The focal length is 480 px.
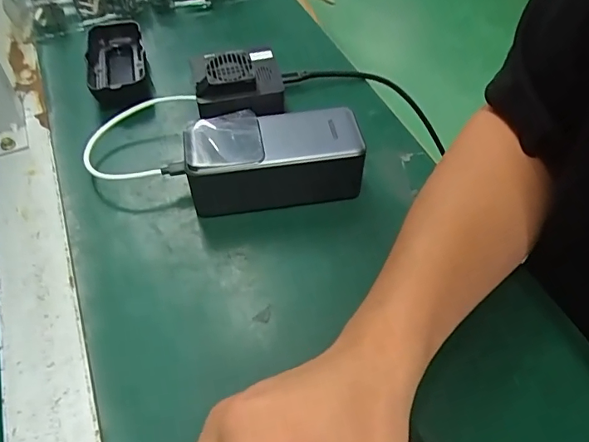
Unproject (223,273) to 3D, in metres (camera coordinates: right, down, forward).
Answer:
(-0.050, 0.037, 0.341)

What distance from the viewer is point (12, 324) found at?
31.1cm

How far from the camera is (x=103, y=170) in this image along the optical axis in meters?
0.387

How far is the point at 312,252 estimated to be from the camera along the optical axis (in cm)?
35.7

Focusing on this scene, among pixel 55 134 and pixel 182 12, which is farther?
pixel 182 12

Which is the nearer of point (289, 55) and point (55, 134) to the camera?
point (55, 134)

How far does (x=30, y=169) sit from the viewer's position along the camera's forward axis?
0.395 meters

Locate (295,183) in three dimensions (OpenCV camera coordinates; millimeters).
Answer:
(1, -28, 359)

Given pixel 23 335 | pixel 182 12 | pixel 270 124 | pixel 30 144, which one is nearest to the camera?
pixel 23 335

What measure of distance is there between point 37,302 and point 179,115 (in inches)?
7.71

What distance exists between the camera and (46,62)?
1.522 feet

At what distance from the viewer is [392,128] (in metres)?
0.441

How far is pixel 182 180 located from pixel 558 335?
11.27 inches

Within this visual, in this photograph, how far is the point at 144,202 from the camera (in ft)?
1.246

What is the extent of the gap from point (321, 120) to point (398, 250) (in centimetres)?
12.5

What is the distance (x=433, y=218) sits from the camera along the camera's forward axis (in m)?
0.293

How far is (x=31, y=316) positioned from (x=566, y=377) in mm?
339

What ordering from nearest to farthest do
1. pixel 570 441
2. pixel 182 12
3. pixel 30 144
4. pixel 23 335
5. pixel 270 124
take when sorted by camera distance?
pixel 570 441
pixel 23 335
pixel 270 124
pixel 30 144
pixel 182 12

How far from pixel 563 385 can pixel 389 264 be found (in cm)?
12.8

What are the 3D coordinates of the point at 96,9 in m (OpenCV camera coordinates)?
(-0.212, -0.226, 0.518)

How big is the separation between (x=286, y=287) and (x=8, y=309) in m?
0.183

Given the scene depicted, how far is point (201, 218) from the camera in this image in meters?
0.367

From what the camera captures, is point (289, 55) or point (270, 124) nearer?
point (270, 124)
